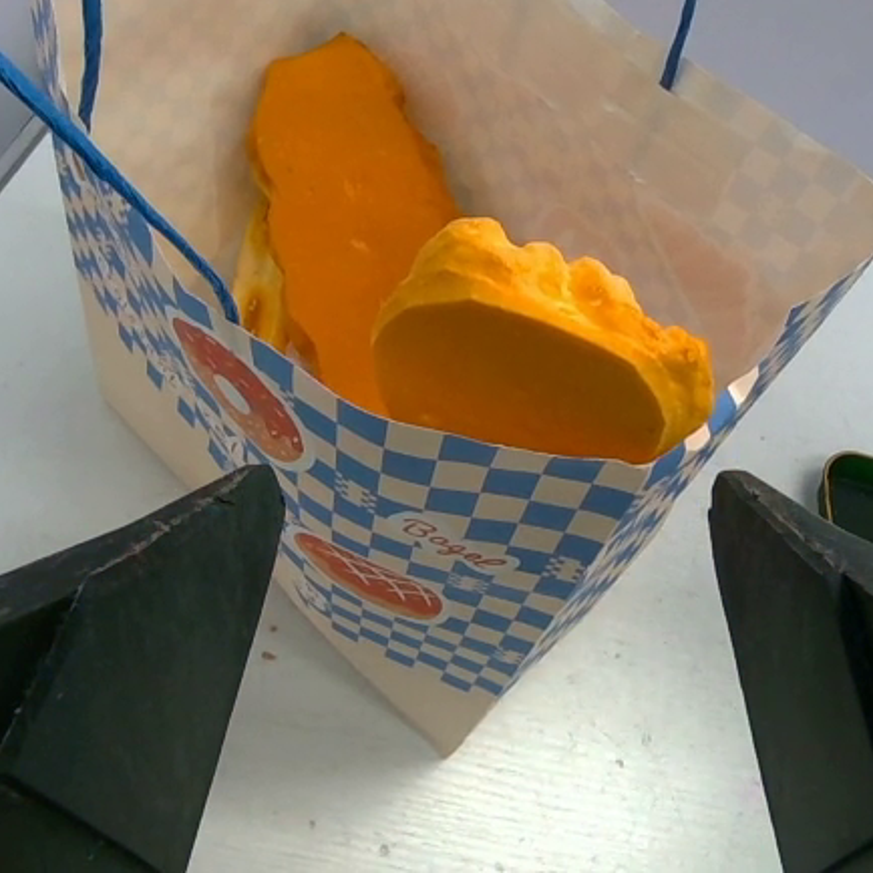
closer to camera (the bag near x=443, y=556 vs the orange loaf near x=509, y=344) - the orange loaf
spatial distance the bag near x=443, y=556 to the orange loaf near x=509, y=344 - 8.4 cm
